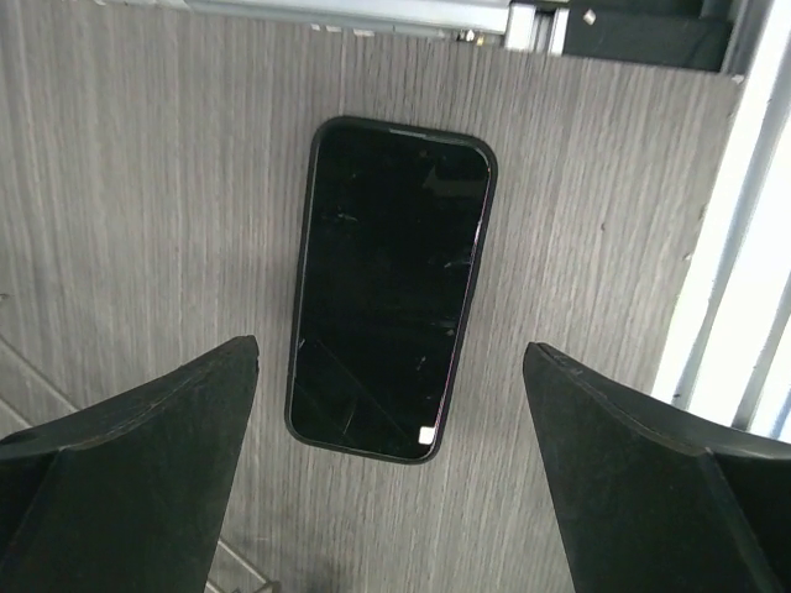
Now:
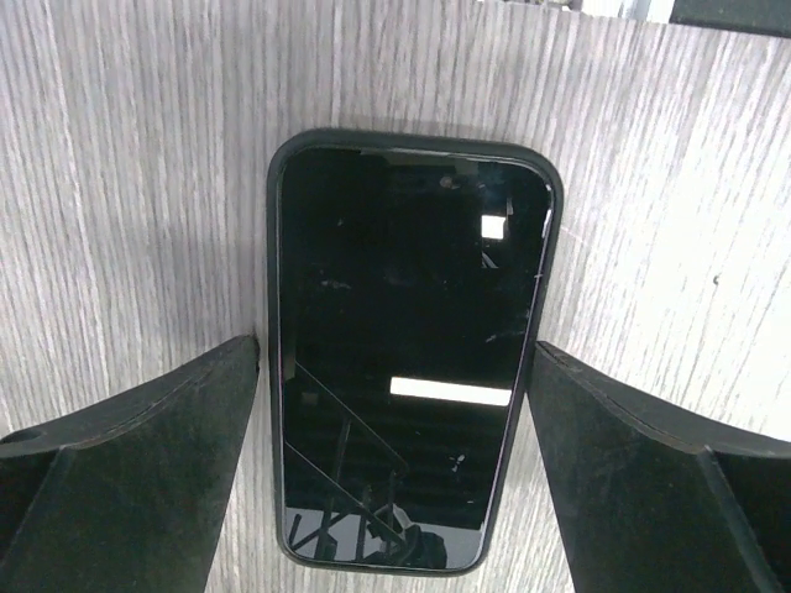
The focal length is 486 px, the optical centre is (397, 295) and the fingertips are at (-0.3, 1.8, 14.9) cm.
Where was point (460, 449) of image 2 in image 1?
[423, 352]
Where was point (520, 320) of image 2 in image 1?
[468, 253]
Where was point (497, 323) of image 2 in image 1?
[452, 254]
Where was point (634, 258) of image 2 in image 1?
[542, 209]
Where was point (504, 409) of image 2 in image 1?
[455, 321]
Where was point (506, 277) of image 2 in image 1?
[459, 221]
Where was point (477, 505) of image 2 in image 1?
[434, 401]
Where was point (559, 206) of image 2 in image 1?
[494, 176]
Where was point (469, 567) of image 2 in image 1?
[425, 457]
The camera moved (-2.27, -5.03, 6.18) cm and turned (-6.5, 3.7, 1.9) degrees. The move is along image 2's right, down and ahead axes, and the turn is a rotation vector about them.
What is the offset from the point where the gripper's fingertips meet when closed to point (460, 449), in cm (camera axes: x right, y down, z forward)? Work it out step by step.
Match in image 1: (423, 352)
Lens distortion: small
With the camera's turn undone = (423, 352) rotated by (6.5, -3.7, -1.9) degrees = (392, 296)
Disparity in y = 296 − 449 = -153 px
Pixels from centre = 296 − 295 = 1 px
Depth = (focal length × move down − pixels from centre × move ahead) / disparity = (486 × (-5.03) − 1 × 6.18) / (-153) = (-2444.58 − 6.18) / (-153) = -2450.76 / (-153) = 16.0 cm
Right of the camera = (x − centre x) × depth / focal length = (460 − 397) × 16.0 / 486 = 2.1 cm
Down from the camera = (y − centre y) × depth / focal length = (449 − 295) × 16.0 / 486 = 5.1 cm
Offset = (right, down, depth) − fingertips = (2.1, 5.1, 16.0) − (-0.3, 1.8, 14.9) = (2.4, 3.3, 1.1) cm
Would the fingertips close on that exact spot? no
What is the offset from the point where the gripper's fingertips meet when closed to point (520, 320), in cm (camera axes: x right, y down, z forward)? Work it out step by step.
Match in image 1: (468, 253)
Lens distortion: small
With the camera's turn undone = (468, 253) rotated by (6.5, -3.7, -1.9) degrees = (435, 195)
Disparity in y = 195 − 320 = -125 px
Pixels from centre = 195 − 295 = -100 px
Depth = (focal length × move down − pixels from centre × move ahead) / disparity = (486 × (-5.03) − (-100) × 6.18) / (-125) = (-2444.58 − (-618)) / (-125) = -1826.58 / (-125) = 14.6 cm
Right of the camera = (x − centre x) × depth / focal length = (520 − 397) × 14.6 / 486 = 3.7 cm
Down from the camera = (y − centre y) × depth / focal length = (320 − 295) × 14.6 / 486 = 0.8 cm
Offset = (right, down, depth) − fingertips = (3.7, 0.8, 14.6) − (-0.3, 1.8, 14.9) = (4.0, -1.0, -0.3) cm
Would the fingertips close on that exact spot? maybe
